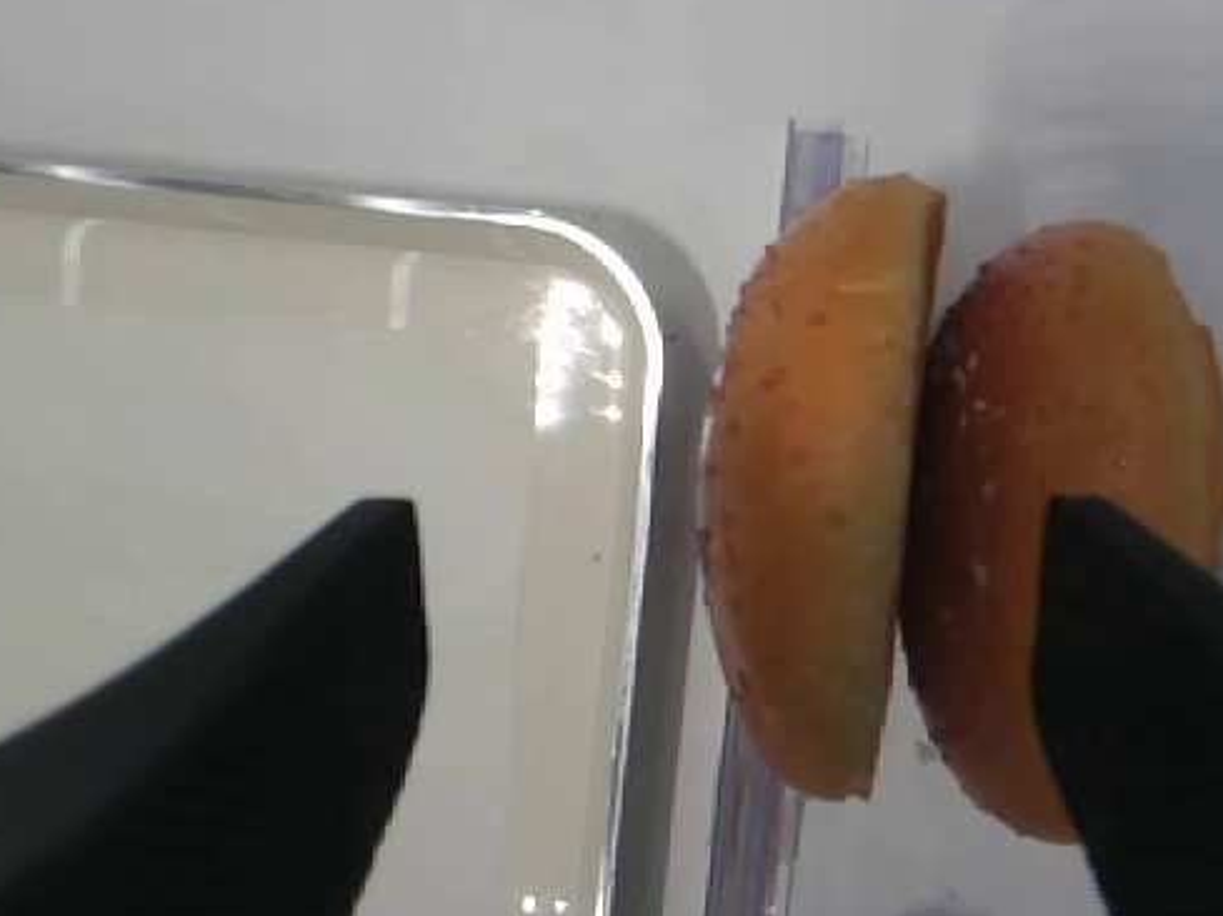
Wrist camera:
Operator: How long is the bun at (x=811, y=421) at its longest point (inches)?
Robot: 3.2 in
